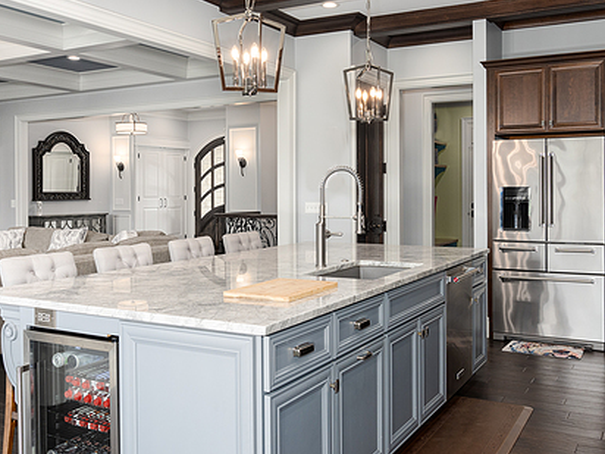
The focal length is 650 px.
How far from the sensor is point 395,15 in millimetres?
5820

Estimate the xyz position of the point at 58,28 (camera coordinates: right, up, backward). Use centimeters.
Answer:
(-225, 182, -593)

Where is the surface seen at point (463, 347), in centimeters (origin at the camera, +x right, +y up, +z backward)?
(103, -77, -417)

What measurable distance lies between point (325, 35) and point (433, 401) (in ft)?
12.1

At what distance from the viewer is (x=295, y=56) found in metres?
6.21

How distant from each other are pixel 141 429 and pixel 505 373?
3.19 metres

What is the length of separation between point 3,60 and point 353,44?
3.77 meters

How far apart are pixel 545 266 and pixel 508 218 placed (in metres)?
0.52

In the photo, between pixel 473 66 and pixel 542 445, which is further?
pixel 473 66

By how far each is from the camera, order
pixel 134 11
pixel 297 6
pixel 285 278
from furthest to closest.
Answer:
pixel 297 6 > pixel 134 11 > pixel 285 278

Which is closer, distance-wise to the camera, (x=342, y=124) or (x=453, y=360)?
(x=453, y=360)

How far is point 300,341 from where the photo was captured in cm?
227

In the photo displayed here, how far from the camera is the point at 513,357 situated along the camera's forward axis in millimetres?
5184

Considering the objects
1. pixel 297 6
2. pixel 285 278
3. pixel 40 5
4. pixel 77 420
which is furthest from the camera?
pixel 297 6

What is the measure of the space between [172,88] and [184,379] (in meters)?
6.40

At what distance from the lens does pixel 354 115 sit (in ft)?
13.3

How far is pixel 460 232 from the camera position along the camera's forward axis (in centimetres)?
867

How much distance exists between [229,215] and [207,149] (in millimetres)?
2066

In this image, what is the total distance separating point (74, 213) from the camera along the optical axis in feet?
35.8

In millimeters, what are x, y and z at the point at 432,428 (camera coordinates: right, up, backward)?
(732, -1133, -3652)

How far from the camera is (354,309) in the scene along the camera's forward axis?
269cm

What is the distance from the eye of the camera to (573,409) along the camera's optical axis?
157 inches

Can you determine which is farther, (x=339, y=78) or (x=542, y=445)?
(x=339, y=78)
